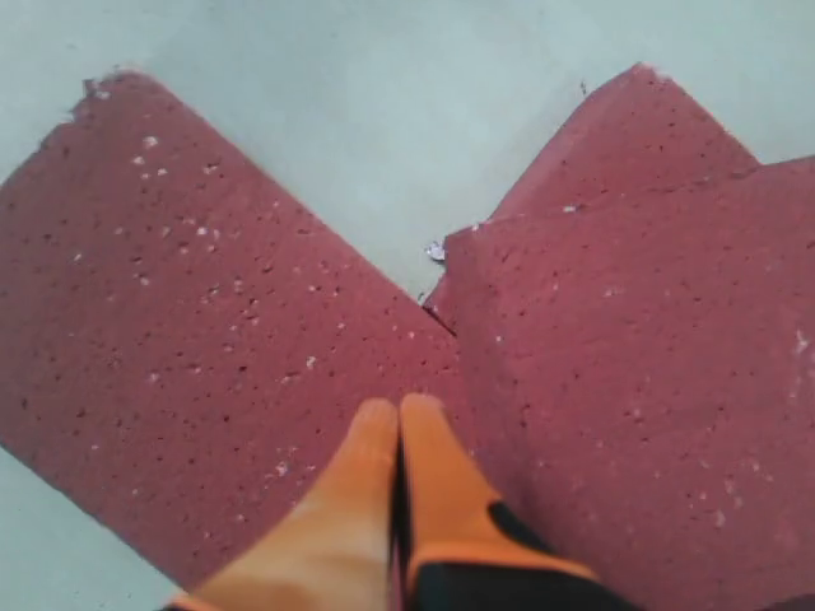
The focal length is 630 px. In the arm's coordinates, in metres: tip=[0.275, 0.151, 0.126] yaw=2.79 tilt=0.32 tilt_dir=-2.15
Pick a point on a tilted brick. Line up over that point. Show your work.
Tilted brick: at (638, 382)
Where the gripper would land: (378, 360)
Gap right in the image ≈ 0.070 m
Gap up in the image ≈ 0.002 m
Image right, in the arm's axes = (cos(yaw), sin(yaw)) = (cos(2.79), sin(2.79)) = (-0.939, 0.344)
Image up, in the arm's axes = (-sin(yaw), cos(yaw)) = (-0.344, -0.939)
Move = gap right * image right + gap up * image up = 0.070 * (-0.939, 0.344) + 0.002 * (-0.344, -0.939) = (-0.066, 0.022) m
New position = tip + move = (0.275, 0.151) + (-0.066, 0.022) = (0.209, 0.173) m
Distance to move = sqrt((-0.066)^2 + 0.022^2) = 0.070 m
Lined up before moving (within 0.02 m)? 0.070 >= 0.02, so no
